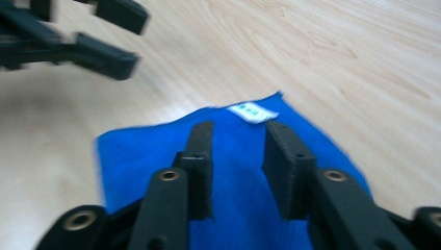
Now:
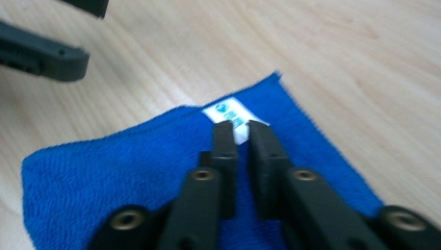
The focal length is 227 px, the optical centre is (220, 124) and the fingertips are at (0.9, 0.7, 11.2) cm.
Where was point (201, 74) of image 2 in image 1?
[218, 84]
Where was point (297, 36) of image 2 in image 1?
[294, 56]
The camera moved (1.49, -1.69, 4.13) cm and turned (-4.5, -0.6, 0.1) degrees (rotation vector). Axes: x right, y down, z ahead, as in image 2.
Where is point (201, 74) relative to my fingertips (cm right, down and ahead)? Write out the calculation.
In image 1: (218, 84)
Lens distortion: small
Without the rotation = (218, 84) rotated by (4.5, 0.6, -0.1) degrees = (220, 65)
Parallax in x = 220 − 201 = 19 px
Pixels from centre = 220 − 220 = 0 px
Depth = (focal length × move right − pixels from centre × move ahead) / parallax = (227 × 1.49 − 0 × 4.13) / 19 = (338.23 − 0) / 19 = 338.23 / 19 = 17.8 cm
Right of the camera = (x − centre x) × depth / focal length = (201 − 220) × 17.8 / 227 = -1.5 cm
Down from the camera = (y − centre y) × depth / focal length = (74 − 124) × 17.8 / 227 = -3.9 cm
From the fingertips = (right, down, depth) − fingertips = (-1.5, -3.9, 17.8) − (0.9, 0.7, 11.2) = (-2.4, -4.6, 6.6) cm
Between the fingers? no
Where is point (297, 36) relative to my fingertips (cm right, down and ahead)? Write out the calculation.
In image 1: (294, 56)
Lens distortion: small
Without the rotation = (294, 56) rotated by (4.5, 0.6, -0.1) degrees = (299, 36)
Parallax in x = 299 − 297 = 2 px, too small to triangulate
Depth by eye ≈ 18.7 cm
Right of the camera ≈ 6.5 cm
Down from the camera ≈ -7.3 cm
From the fingertips = (right, down, depth) − fingertips = (6.5, -7.3, 18.7) − (0.9, 0.7, 11.2) = (5.6, -8.0, 7.5) cm
Between the fingers? no
